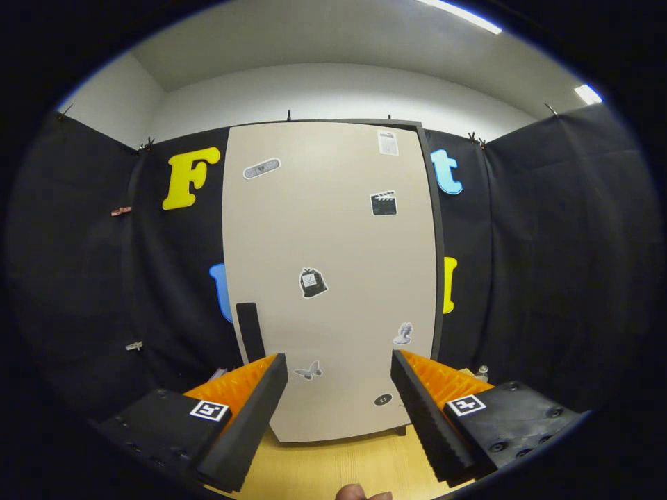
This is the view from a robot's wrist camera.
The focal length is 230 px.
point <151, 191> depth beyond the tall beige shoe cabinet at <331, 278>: 429 mm
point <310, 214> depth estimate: 324 mm
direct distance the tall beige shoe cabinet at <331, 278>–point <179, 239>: 780 mm
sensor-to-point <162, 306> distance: 754 mm
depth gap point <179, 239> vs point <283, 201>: 466 mm
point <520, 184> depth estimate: 784 mm
